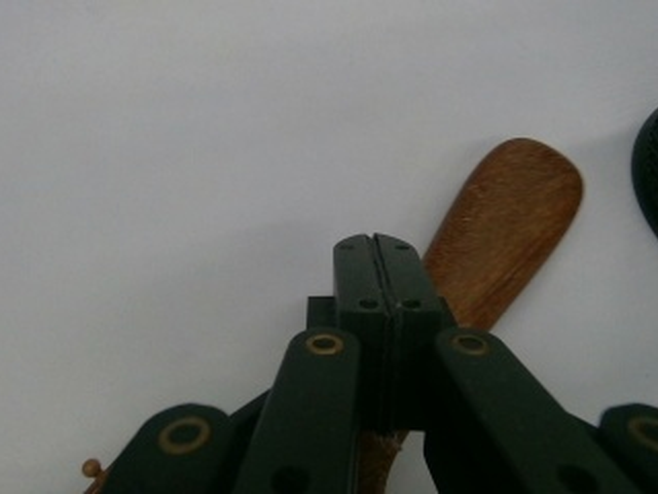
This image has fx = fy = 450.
Camera-to-point (149, 23) range? 6.6 in
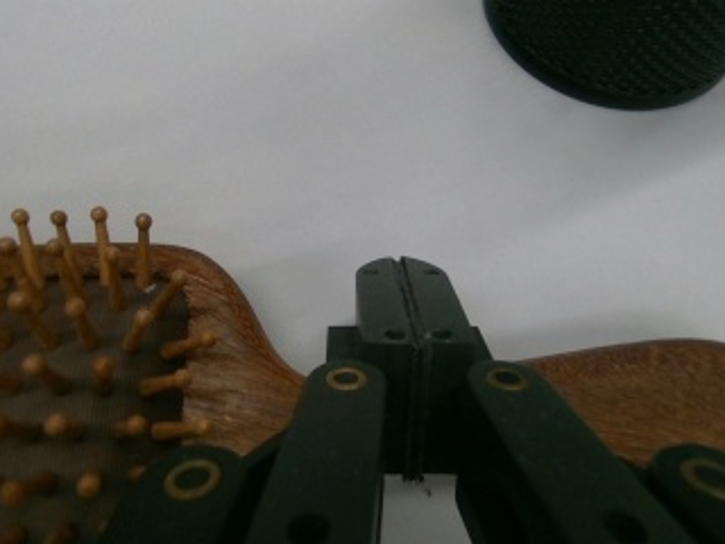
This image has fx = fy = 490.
Camera-to-point (241, 429) range? 3.4 in
